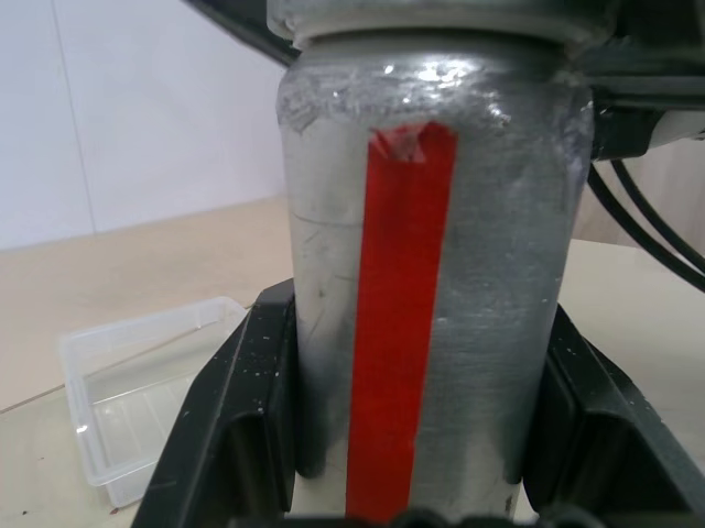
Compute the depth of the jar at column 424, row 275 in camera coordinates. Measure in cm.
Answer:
5.6 cm from the camera.
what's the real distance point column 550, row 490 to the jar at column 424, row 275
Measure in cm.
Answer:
I get 4.0 cm.
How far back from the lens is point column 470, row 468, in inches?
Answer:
2.5 in.
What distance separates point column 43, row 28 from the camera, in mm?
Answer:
Approximately 563 mm.
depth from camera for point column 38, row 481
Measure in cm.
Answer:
Point column 38, row 481 sits about 20.1 cm away.
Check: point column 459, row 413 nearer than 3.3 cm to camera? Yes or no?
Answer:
no
